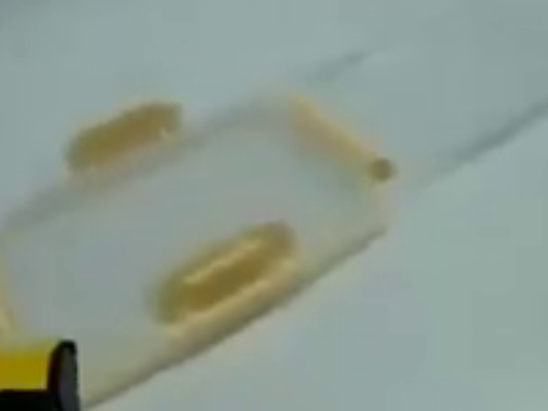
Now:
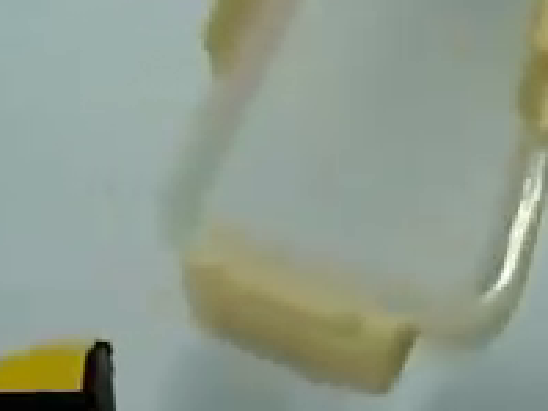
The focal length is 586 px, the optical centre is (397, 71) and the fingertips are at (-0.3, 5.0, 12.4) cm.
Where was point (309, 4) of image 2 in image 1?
[158, 174]
